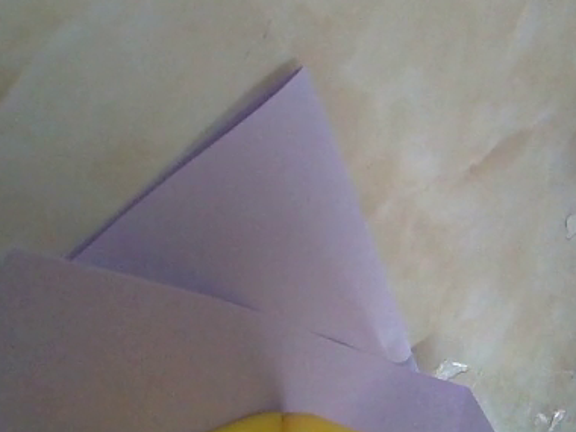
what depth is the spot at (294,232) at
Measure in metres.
About 0.083 m.
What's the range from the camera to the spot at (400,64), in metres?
About 0.088 m.
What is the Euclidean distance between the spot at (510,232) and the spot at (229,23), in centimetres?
About 8.4 cm.
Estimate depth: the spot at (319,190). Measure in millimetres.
About 84 mm.
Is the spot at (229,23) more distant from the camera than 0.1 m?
Nope.
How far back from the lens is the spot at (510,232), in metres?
About 0.126 m.
